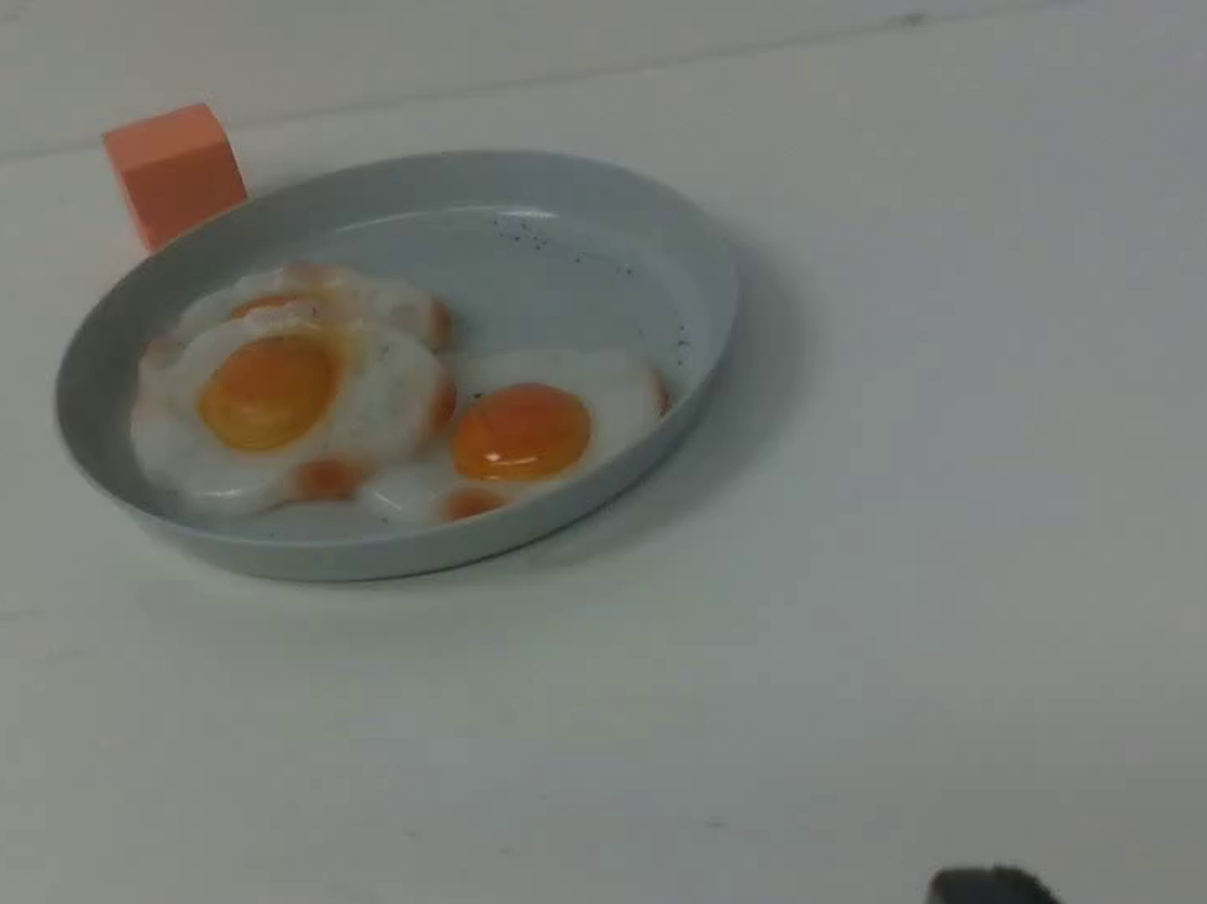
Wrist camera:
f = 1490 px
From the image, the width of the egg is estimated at 0.092 metres.
